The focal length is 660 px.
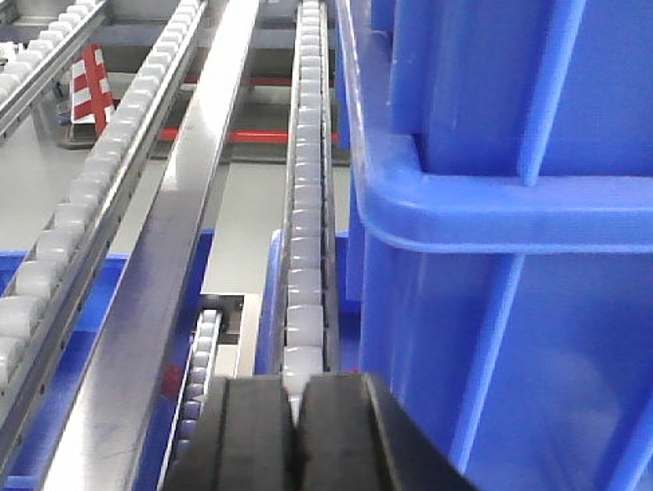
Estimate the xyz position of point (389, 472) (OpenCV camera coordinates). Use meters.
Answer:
(0.008, 0.029, 0.084)

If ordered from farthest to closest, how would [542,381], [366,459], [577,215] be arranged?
[542,381], [577,215], [366,459]

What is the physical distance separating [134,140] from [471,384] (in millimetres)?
431

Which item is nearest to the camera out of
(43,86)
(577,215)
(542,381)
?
(577,215)

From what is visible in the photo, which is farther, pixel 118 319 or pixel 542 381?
pixel 118 319

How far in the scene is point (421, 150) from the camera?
211mm

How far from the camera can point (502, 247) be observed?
19.3 cm

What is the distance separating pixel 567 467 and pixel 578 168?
0.133 m

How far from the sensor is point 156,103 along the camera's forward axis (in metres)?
0.657

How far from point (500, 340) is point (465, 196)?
0.062 m

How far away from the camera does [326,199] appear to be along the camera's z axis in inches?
20.65

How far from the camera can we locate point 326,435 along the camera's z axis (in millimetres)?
95

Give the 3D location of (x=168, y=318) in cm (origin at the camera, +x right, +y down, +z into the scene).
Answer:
(-8.8, 4.0, 36.0)

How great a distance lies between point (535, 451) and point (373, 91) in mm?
154

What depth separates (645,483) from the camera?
0.899 feet

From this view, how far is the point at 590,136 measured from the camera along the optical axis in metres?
0.195

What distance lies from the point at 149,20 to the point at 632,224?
857mm

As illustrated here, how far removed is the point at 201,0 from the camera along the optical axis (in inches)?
35.75

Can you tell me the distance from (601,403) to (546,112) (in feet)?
0.395

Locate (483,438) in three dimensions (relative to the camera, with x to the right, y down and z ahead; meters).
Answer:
(0.061, 0.075, 0.262)

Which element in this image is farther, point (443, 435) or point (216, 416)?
point (443, 435)

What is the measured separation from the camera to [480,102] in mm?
192

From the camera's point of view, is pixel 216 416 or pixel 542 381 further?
pixel 542 381
